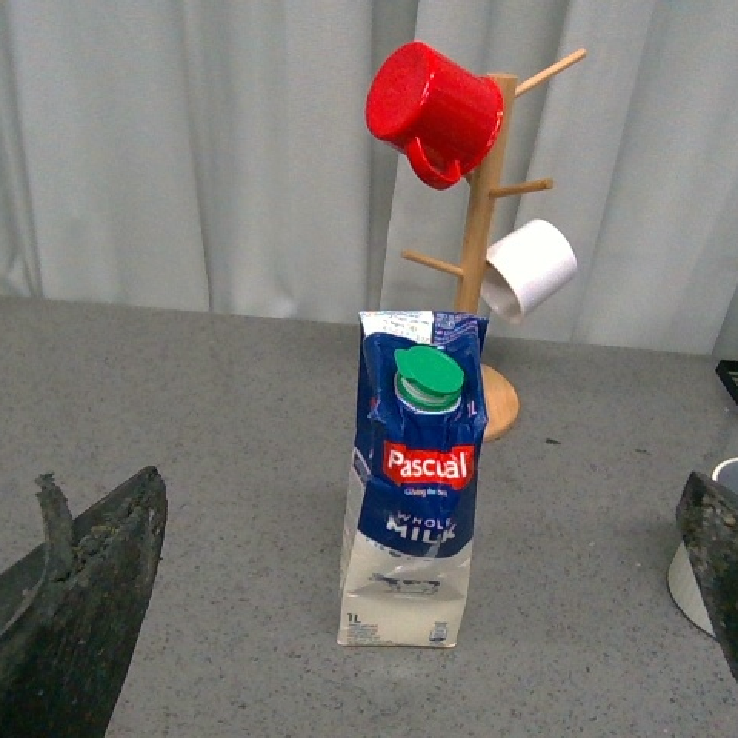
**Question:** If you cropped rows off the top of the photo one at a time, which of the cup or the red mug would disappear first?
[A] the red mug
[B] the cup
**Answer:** A

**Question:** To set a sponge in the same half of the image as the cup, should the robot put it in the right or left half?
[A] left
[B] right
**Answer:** B

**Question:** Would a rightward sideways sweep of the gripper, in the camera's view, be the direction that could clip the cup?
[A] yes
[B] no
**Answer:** A

